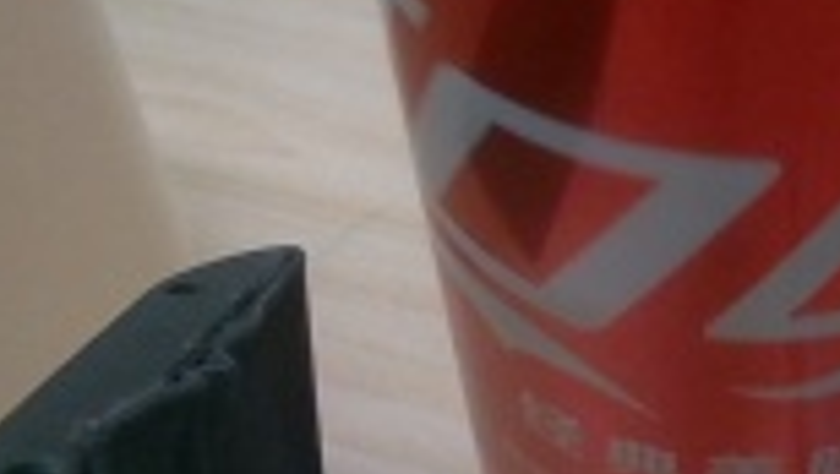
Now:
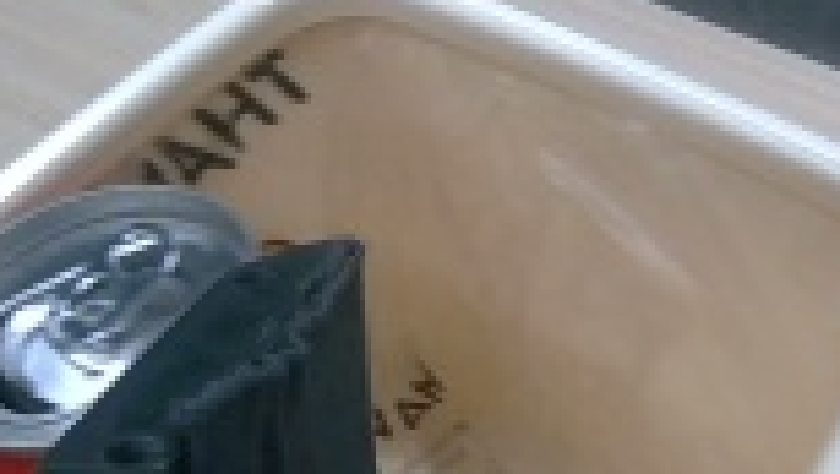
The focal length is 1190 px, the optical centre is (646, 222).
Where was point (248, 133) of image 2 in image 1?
out of view
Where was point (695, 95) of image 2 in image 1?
out of view
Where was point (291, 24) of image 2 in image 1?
out of view
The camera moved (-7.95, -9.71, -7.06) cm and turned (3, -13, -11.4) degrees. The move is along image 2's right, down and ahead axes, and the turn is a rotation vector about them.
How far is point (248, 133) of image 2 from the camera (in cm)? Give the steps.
Match in image 1: out of view, so can't triangulate
Depth ≈ 25.2 cm
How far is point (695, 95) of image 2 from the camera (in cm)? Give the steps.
Match in image 1: out of view, so can't triangulate
Depth ≈ 22.3 cm
